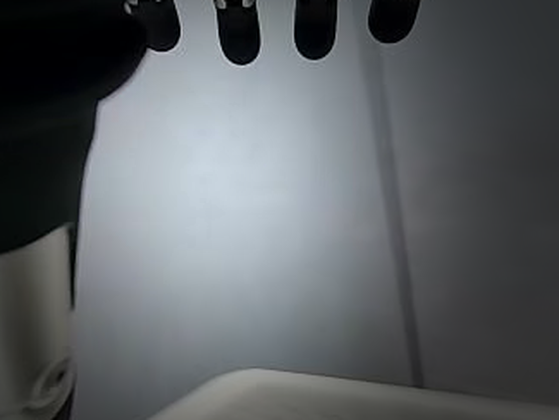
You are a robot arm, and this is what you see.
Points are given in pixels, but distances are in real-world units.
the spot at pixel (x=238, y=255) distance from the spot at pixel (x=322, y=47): 20.8in
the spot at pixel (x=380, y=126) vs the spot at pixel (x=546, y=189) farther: the spot at pixel (x=380, y=126)
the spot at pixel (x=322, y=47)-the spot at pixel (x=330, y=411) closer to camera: the spot at pixel (x=322, y=47)
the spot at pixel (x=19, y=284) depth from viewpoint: 2.8in
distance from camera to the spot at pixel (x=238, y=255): 27.8in
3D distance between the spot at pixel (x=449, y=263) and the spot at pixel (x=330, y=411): 9.5in
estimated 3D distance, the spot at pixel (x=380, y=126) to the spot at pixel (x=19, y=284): 21.1in
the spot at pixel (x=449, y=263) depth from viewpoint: 21.0in
